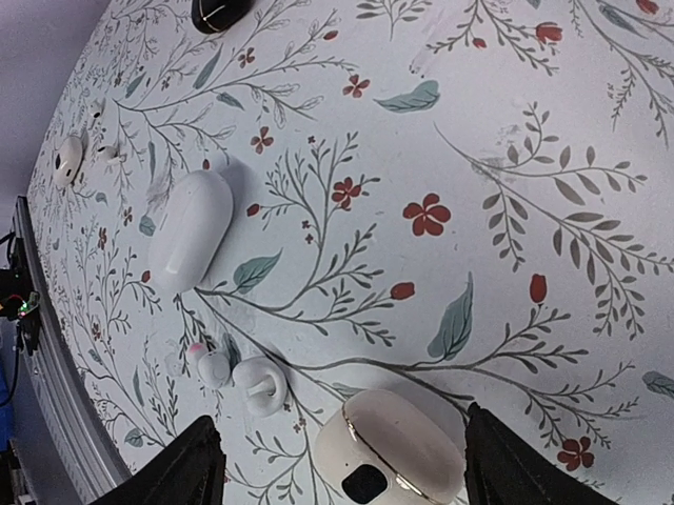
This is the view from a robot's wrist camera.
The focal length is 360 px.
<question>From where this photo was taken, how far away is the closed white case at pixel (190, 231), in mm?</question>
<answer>Looks like 160 millimeters.</answer>
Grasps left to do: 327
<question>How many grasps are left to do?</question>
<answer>327 grasps</answer>
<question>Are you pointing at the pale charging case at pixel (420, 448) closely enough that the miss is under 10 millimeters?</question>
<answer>nope</answer>
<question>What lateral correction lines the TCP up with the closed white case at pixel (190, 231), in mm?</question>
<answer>Roughly 71 millimeters left for the closed white case at pixel (190, 231).</answer>
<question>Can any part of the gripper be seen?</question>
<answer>Yes, its two dark fingers show at the bottom edge.</answer>
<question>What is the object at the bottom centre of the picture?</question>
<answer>It is a rounded, pale case with a shiny metallic strip and a black square on it.</answer>
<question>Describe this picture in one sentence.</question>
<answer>A few small, rounded white items and a black one lie on a white surface patterned with red flowers and leafy stems, with two dark gripper fingers at the bottom edge.</answer>
